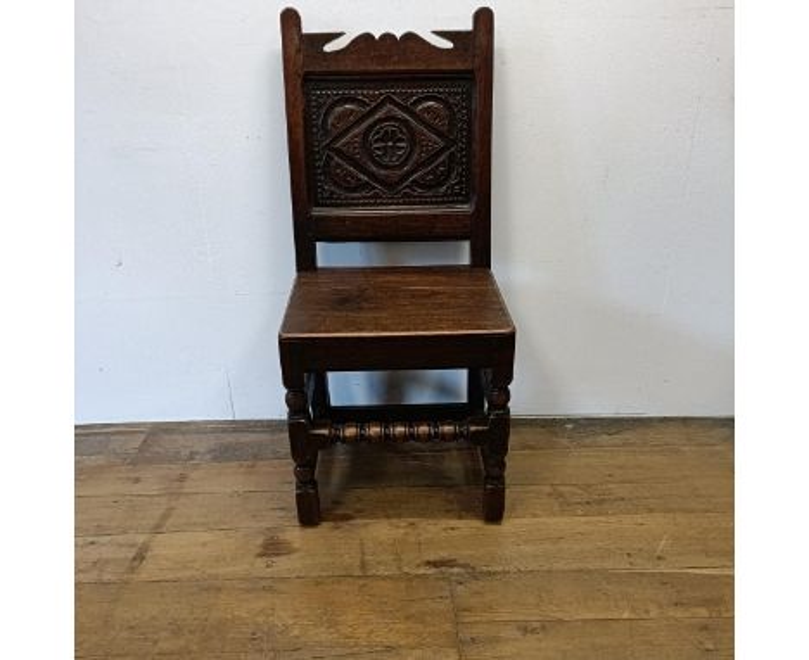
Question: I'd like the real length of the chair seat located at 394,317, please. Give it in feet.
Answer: About 1.5 feet, I think.

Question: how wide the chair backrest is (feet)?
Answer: 1.5 feet

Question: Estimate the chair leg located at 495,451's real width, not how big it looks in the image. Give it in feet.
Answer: It's about 0.2 feet across.

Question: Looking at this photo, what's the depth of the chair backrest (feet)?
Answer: Roughly 7.5 feet.

